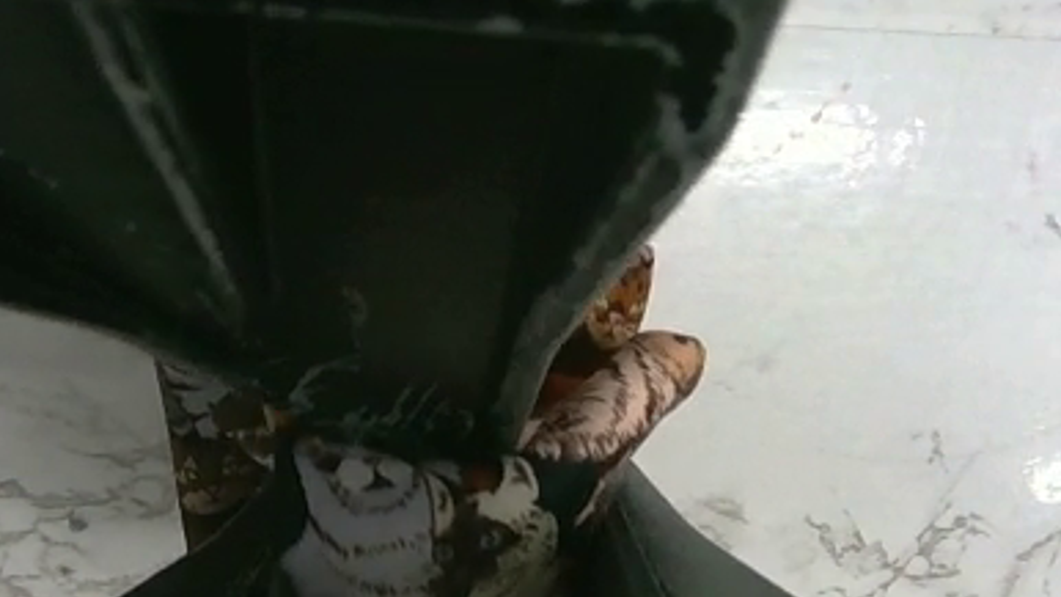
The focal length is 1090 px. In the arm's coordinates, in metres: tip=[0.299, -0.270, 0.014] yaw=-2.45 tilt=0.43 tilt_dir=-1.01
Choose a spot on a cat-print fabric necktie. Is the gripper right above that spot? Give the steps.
Cat-print fabric necktie: pixel (430, 570)
Going straight down, the gripper lands at: (454, 461)
Error right in the picture ≈ -0.004 m
Error up in the picture ≈ 0.010 m, ignoring height (the point only appears below the landing spot because of the viewpoint)
Picture right, in the arm's axes = (cos(yaw), sin(yaw)) = (cos(-2.45), sin(-2.45)) = (-0.770, -0.638)
Picture up, in the arm's axes = (-sin(yaw), cos(yaw)) = (0.638, -0.770)
Move = error right · picture right + error up · picture up = -0.004 · (-0.770, -0.638) + 0.010 · (0.638, -0.770) = (0.009, -0.005) m
Target = tip + move = (0.299, -0.270) + (0.009, -0.005) = (0.308, -0.275) m
Length of the move = √(0.009² + (-0.005)²) = 0.010 m
Lined up (within 0.02 m)? 0.010 < 0.02, so yes
